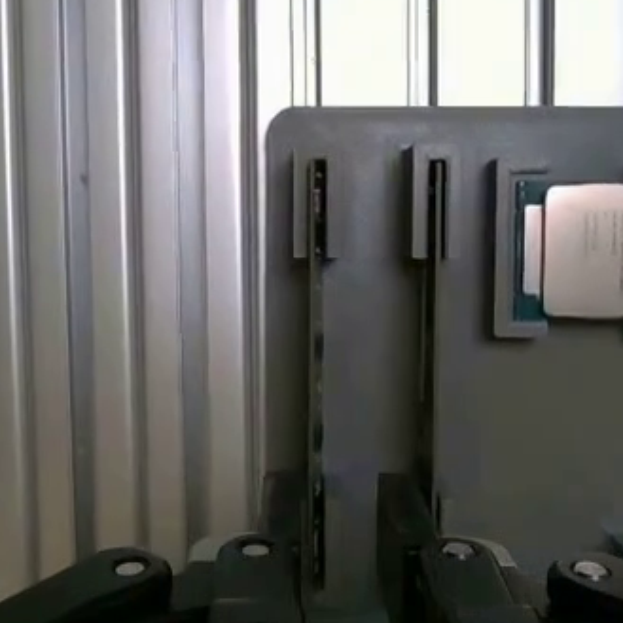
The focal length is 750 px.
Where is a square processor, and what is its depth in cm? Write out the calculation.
Pixel: (603, 230)
Opposite edges: (598, 184), (598, 317)
Span in pixels = 317 - 184 = 133 px
Physical span ≈ 4.2 cm
Distance from the camera = focal length × physical span / span in pixels = 750 × 4.2 / 133 = 23.7 cm
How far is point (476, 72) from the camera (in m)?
0.253
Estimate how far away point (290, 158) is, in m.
0.250
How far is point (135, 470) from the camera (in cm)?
26.3
